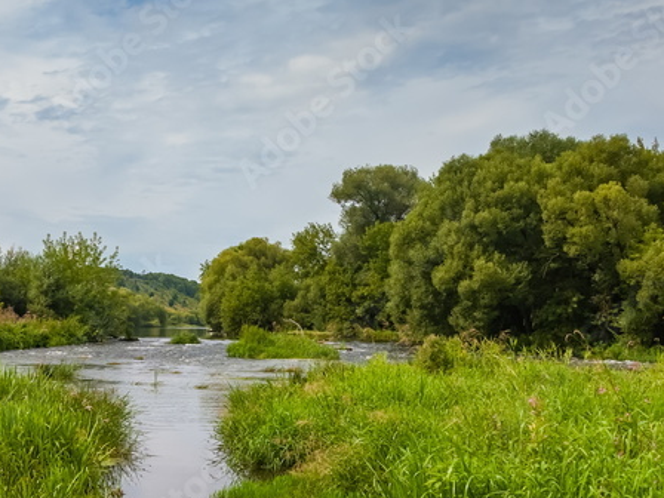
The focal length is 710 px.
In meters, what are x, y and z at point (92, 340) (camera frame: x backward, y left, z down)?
(-40.00, 14.23, 5.42)

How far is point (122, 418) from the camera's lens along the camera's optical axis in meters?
11.3

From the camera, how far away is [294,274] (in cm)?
5894

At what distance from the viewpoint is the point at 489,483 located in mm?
5342

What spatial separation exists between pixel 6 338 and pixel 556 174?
26.0 meters

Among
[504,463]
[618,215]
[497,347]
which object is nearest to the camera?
[504,463]

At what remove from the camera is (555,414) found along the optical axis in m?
7.41

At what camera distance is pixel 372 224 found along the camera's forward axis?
54.5 metres

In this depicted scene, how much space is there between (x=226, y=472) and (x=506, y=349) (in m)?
9.52

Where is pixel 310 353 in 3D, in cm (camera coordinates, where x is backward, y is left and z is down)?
(-2831, 95, 426)

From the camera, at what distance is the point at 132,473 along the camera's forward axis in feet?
29.9

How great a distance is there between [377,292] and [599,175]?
17.9 meters

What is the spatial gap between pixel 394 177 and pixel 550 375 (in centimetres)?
4487

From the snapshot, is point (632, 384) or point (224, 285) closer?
point (632, 384)

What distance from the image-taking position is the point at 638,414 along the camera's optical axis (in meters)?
6.98

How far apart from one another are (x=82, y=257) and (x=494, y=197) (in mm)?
23177

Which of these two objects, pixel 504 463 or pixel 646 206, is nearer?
pixel 504 463

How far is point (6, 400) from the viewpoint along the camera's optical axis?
29.6ft

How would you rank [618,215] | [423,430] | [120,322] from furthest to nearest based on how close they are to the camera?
[120,322] → [618,215] → [423,430]

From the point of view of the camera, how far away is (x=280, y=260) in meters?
69.7

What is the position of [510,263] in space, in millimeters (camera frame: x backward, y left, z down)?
(-34732, -8097, 820)

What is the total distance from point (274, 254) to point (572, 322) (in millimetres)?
40738
